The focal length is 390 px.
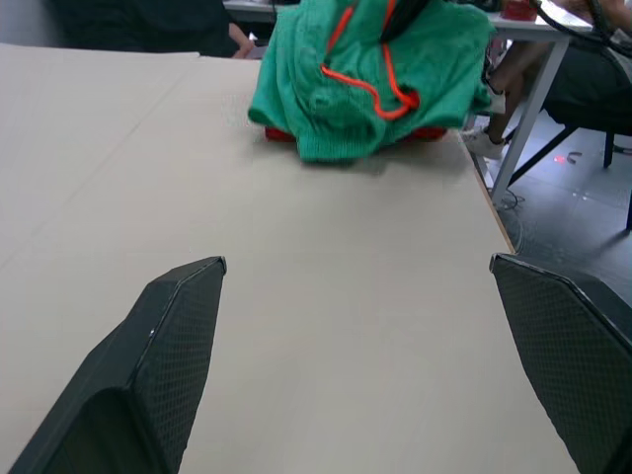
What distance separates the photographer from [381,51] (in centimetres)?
38.6

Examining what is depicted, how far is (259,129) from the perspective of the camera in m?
0.438

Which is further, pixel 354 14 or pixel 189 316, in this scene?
pixel 354 14

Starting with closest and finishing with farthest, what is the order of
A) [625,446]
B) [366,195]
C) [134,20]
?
[625,446] → [366,195] → [134,20]

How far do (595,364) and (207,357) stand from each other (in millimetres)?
74

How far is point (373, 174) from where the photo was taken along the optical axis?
37.9 centimetres

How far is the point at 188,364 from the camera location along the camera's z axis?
7.2 centimetres

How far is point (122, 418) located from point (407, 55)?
1.318ft

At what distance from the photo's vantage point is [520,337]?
0.088 meters

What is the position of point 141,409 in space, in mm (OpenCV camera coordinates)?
(-26, 26, 57)

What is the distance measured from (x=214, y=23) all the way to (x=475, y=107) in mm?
788

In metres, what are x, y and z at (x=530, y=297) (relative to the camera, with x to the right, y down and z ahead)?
(0.047, 0.013, 0.083)

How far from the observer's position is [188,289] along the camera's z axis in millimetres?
77

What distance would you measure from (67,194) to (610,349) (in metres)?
0.390

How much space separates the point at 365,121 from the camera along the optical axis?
38.0 centimetres

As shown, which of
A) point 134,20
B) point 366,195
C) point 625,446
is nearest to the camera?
point 625,446

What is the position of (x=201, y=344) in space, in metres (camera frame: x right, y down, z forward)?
(-0.024, 0.023, 0.081)

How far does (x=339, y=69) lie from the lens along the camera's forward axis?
0.382 metres

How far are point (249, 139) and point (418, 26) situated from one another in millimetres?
205

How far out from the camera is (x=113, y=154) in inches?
15.67

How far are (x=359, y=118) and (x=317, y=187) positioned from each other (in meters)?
0.082

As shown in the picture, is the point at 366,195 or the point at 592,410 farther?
the point at 366,195

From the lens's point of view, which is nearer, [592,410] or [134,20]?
[592,410]
